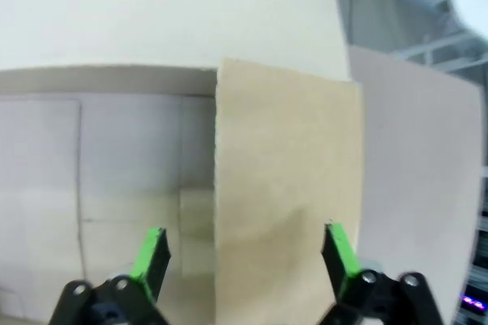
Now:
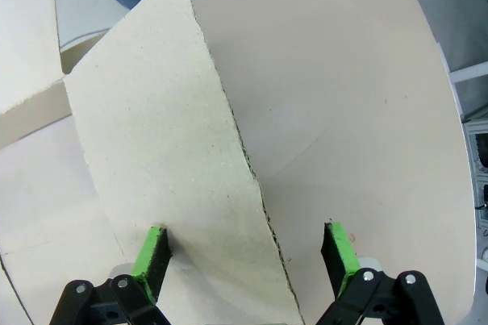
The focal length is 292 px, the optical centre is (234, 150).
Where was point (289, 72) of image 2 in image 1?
[414, 140]
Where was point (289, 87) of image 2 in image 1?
[411, 150]
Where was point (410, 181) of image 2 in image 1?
[445, 242]
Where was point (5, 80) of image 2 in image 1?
[277, 38]
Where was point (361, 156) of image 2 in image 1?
[429, 216]
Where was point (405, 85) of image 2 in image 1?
[462, 175]
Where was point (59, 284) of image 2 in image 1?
hidden
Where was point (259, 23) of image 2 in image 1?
[408, 94]
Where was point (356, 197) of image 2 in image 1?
[418, 244]
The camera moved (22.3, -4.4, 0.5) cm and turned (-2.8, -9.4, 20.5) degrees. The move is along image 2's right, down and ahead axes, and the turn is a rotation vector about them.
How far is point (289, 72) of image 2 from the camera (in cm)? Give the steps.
In image 1: (414, 140)
Lens distortion: too large to triangulate
Depth ~ 30.2 cm
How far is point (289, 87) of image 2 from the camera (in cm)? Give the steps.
In image 1: (411, 150)
Lens distortion: too large to triangulate
Depth ~ 30.2 cm
